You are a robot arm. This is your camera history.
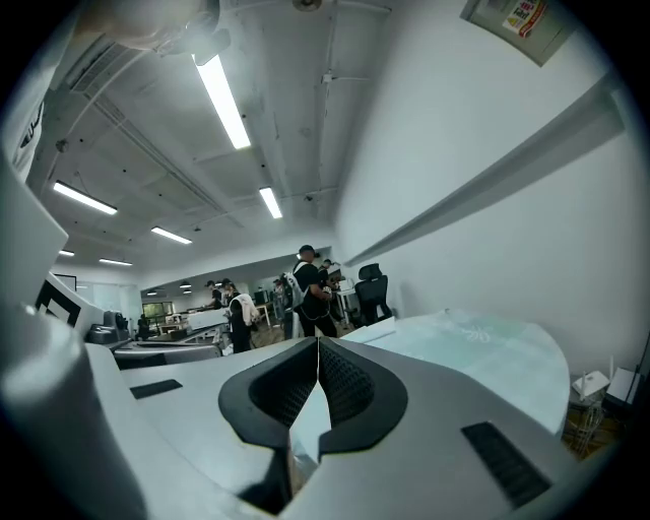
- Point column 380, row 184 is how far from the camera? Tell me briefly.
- About 1.64 m from the camera.
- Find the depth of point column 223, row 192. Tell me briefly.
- 2.88 m.
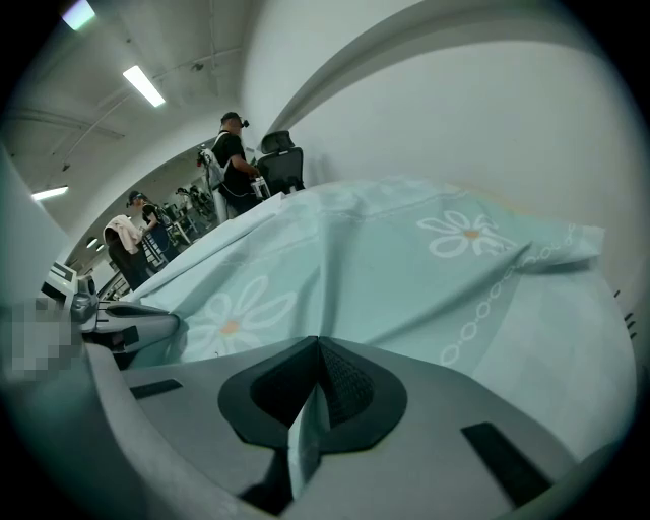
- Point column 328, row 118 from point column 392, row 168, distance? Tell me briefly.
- Approximately 0.76 m.
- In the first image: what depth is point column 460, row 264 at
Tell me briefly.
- Approximately 0.99 m.
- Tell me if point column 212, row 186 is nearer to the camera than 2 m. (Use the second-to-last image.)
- no
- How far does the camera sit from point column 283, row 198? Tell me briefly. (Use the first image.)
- About 3.28 m.
